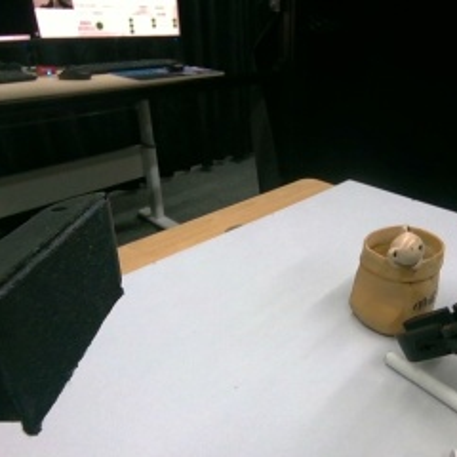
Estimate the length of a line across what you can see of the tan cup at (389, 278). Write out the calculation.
True size ≈ 7.1 cm
Edges: (358, 270), (436, 290)
Size in the image = √((436 − 358)² + (290 − 270)²) = 81 px
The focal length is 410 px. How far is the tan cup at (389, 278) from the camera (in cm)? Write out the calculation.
Depth = focal length × true size ÷ size in the image = 410 × 7.1 ÷ 81 = 35.9 cm
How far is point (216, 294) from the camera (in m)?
0.439
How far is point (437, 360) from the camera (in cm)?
35.5
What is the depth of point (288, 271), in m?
0.481
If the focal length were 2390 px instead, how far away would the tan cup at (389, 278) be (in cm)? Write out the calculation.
Depth = focal length × true size ÷ size in the image = 2390 × 7.1 ÷ 81 = 209.5 cm
